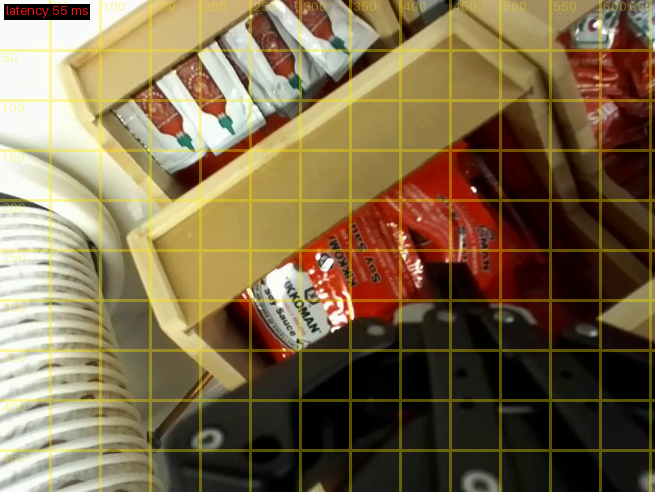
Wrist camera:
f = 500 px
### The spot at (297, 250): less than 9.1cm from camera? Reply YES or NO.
NO.

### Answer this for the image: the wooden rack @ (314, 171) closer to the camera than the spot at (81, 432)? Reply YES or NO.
YES.

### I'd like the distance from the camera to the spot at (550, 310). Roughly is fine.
21cm.

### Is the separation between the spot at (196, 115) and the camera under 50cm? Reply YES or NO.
YES.

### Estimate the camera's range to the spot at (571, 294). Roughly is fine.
21cm.

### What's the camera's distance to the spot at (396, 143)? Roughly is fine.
18cm.

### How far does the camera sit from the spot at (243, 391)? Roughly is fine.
10cm.

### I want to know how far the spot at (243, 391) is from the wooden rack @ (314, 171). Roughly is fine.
11cm.

